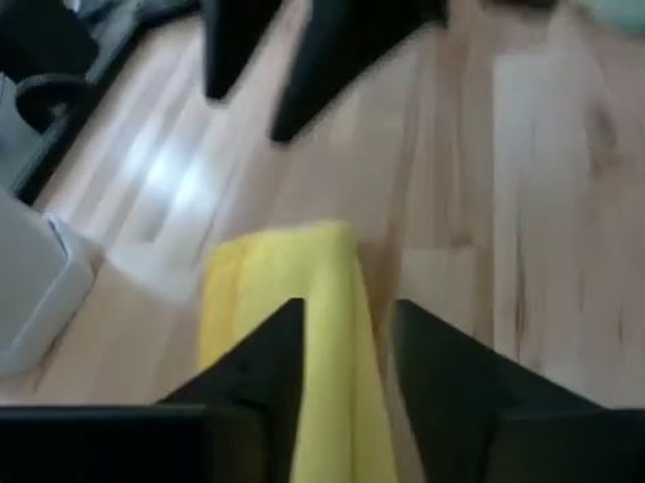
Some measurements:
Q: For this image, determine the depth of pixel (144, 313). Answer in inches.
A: 11.1 in
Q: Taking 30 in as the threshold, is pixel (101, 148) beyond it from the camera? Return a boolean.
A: False
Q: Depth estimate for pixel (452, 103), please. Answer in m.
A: 0.280 m
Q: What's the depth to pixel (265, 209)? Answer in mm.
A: 292 mm
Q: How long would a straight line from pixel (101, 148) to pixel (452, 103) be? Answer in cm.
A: 34.4 cm
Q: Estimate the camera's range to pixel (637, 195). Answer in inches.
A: 7.9 in
